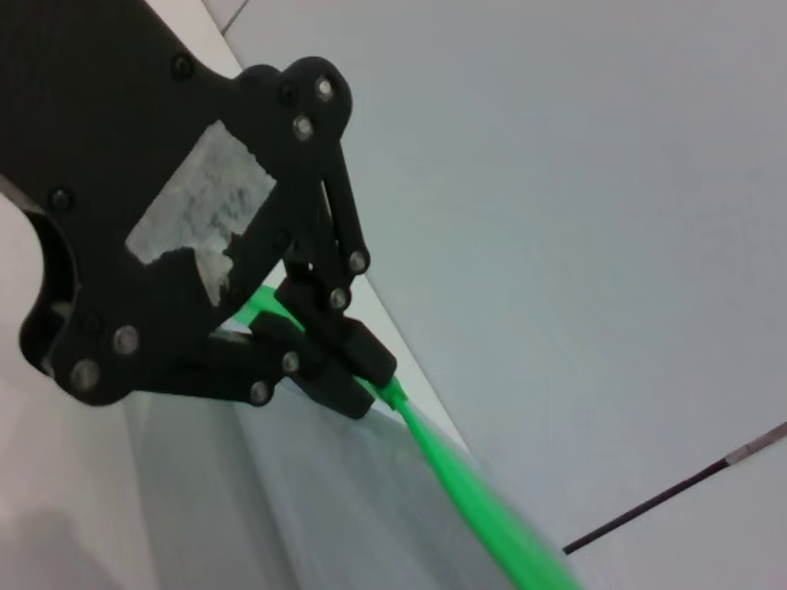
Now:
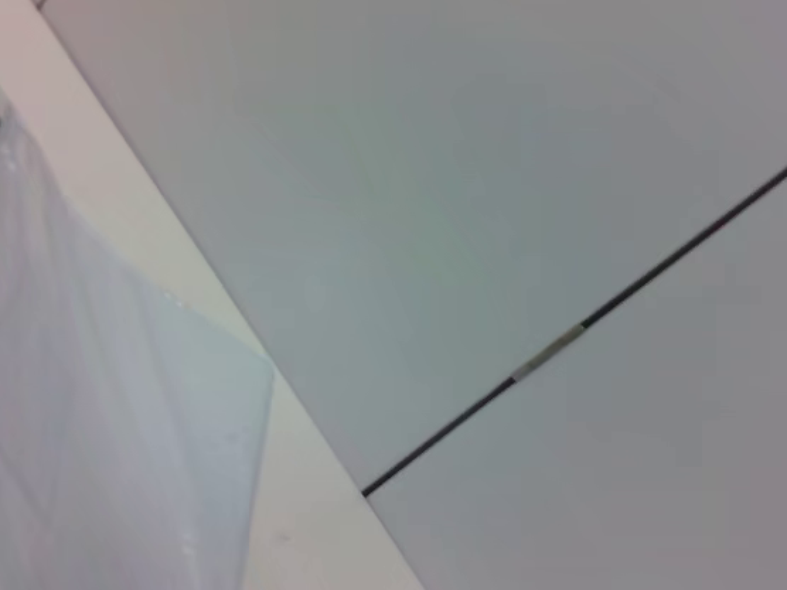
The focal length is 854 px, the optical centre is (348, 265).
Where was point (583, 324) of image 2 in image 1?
out of view
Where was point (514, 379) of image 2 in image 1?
[725, 462]
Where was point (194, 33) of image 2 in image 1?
[383, 66]
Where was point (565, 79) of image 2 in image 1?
out of view
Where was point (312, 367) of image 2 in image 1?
[486, 421]
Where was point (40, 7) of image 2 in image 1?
[224, 33]
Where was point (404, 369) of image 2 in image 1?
[593, 436]
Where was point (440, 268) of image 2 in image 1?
[644, 330]
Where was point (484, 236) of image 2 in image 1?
[700, 301]
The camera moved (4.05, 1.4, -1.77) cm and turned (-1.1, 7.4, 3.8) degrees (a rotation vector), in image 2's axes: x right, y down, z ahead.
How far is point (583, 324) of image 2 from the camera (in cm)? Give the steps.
Same point in image 1: out of view, so can't triangulate
Depth ≈ 40.8 cm
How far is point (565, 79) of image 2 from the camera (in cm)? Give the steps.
Same point in image 1: out of view, so can't triangulate
Depth ≈ 40.4 cm
